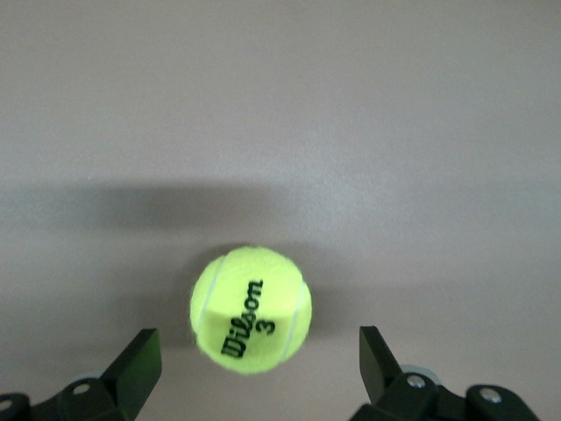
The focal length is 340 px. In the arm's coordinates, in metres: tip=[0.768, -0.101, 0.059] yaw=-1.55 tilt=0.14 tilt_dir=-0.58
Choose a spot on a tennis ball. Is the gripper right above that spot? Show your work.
Tennis ball: at (252, 309)
Where the gripper would land: (260, 335)
Gap right in the picture ≈ -0.004 m
Gap up in the picture ≈ 0.013 m
Picture right, in the arm's axes = (cos(yaw), sin(yaw)) = (cos(-1.55), sin(-1.55)) = (0.021, -1.000)
Picture up, in the arm's axes = (-sin(yaw), cos(yaw)) = (1.000, 0.021)
Move = gap right · picture right + gap up · picture up = -0.004 · (0.021, -1.000) + 0.013 · (1.000, 0.021) = (0.013, 0.004) m
Goal = tip + move = (0.768, -0.101) + (0.013, 0.004) = (0.781, -0.097) m
Distance to move = √(0.013² + 0.004²) = 0.014 m
Lined up (within 0.02 m)? 0.014 < 0.02, so yes
